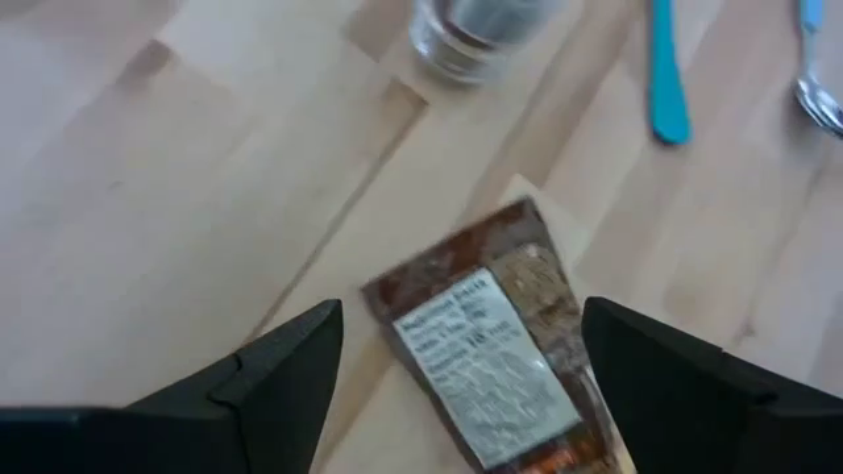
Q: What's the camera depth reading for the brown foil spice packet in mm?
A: 162
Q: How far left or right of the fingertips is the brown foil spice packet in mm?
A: 9 to the right
